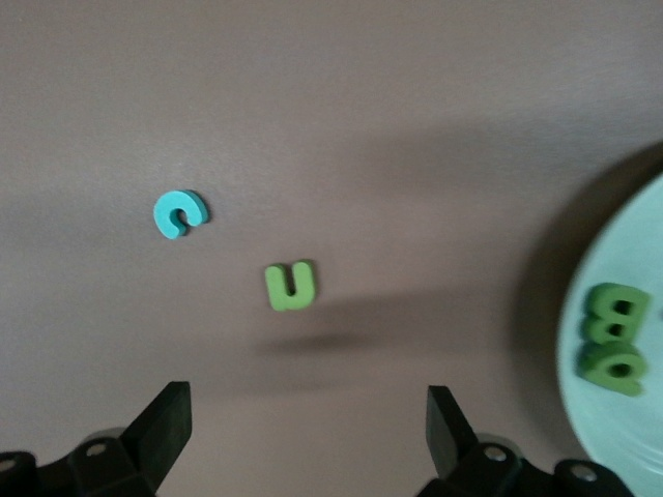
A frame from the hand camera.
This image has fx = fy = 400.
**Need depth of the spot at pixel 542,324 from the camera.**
21.0 centimetres

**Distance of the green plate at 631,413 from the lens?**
20.7 centimetres

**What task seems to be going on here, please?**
Possibly moving toy letters onto a plate

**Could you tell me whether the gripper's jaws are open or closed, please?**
Open

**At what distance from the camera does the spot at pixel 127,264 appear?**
21.7 centimetres

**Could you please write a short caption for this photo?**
Colourful toy letters lie on a plain surface and a pale plate beneath a black gripper.

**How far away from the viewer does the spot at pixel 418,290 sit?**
21.0 centimetres

